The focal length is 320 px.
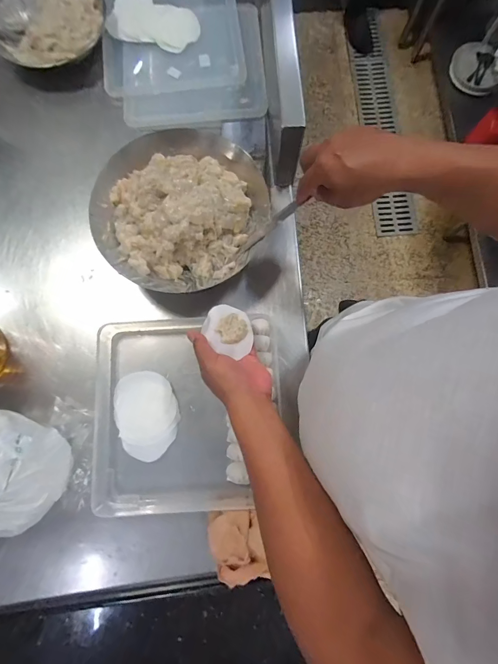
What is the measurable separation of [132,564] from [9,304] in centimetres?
48.7

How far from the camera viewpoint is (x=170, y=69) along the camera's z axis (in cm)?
65.6

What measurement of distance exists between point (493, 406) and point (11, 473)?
0.53 meters

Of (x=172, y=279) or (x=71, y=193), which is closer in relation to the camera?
(x=172, y=279)

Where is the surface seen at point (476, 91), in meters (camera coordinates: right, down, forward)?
(1.007, -1.068, 1.418)

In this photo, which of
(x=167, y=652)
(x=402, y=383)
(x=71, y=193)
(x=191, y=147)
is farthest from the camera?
(x=71, y=193)

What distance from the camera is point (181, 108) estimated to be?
2.107 ft

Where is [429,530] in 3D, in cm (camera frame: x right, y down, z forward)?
(10.9, 12.0, 19.8)

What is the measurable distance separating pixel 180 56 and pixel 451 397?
32.47 inches

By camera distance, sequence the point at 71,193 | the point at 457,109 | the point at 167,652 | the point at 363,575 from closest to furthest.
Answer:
the point at 363,575, the point at 167,652, the point at 71,193, the point at 457,109

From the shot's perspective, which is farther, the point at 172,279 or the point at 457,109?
the point at 457,109

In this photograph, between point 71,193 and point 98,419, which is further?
point 71,193

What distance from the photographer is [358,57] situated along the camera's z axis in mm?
1687

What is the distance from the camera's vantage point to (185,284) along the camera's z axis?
0.52 metres

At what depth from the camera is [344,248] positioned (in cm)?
149.8

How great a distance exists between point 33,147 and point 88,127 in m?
0.12

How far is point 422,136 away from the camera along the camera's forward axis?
1.64 m

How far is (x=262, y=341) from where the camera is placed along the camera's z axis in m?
0.53

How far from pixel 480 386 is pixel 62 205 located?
70.8 centimetres

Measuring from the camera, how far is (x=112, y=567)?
493mm

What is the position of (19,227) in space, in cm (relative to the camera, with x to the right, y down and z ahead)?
(-44.2, -20.2, 58.9)

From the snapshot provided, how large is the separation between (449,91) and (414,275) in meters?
0.88

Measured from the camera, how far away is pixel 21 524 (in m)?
0.44
